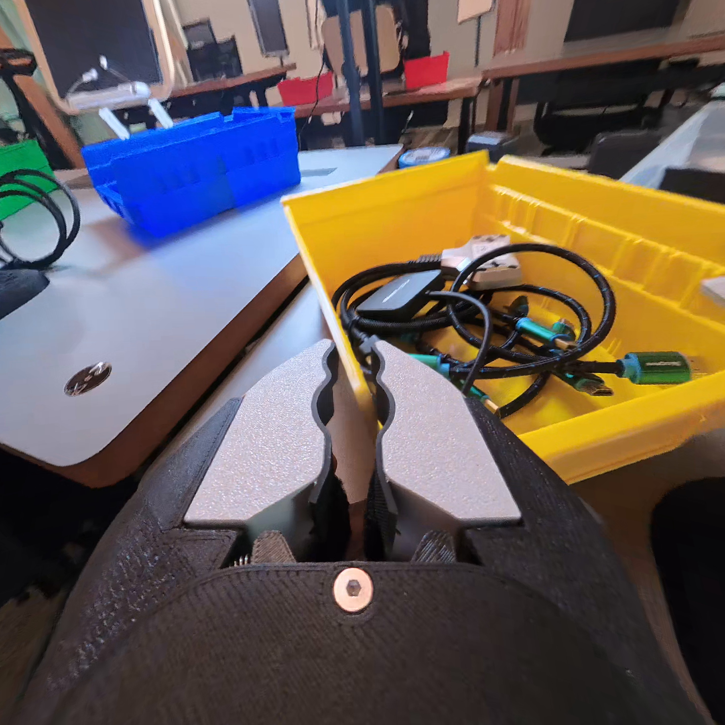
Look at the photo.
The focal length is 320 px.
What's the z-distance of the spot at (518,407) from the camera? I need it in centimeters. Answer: 20.7cm
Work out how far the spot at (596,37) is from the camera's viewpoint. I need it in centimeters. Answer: 170.6cm
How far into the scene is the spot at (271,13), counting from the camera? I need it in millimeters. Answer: 2177mm
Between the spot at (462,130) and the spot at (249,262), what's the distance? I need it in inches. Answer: 75.7in
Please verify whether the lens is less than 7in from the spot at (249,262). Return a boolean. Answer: false
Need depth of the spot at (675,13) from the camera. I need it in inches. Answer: 62.5in
